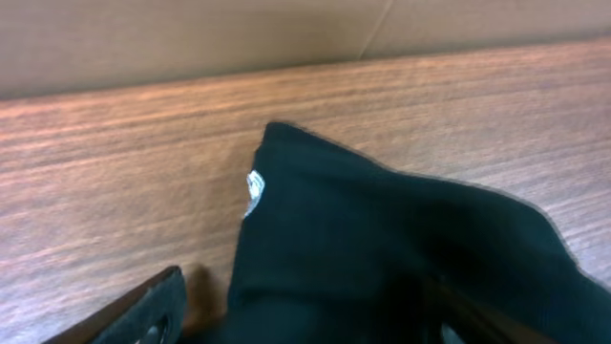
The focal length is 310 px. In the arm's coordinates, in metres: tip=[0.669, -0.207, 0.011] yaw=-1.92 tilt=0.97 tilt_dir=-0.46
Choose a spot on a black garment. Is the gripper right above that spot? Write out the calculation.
Black garment: at (355, 227)
Spot straight below the gripper: (298, 287)
Error right in the picture ≈ 0.022 m
Error up in the picture ≈ 0.022 m
Picture right, in the arm's axes = (cos(yaw), sin(yaw)) = (cos(-1.92), sin(-1.92)) = (-0.342, -0.940)
Picture up, in the arm's axes = (-sin(yaw), cos(yaw)) = (0.940, -0.342)
Move = error right × picture right + error up × picture up = 0.022 × (-0.342, -0.940) + 0.022 × (0.940, -0.342) = (0.013, -0.028) m
Target = tip + move = (0.669, -0.207) + (0.013, -0.028) = (0.682, -0.235) m
Length of the move = √(0.013² + (-0.028)²) = 0.031 m
Lined up (within 0.02 m)? 0.031 ≥ 0.02, so no
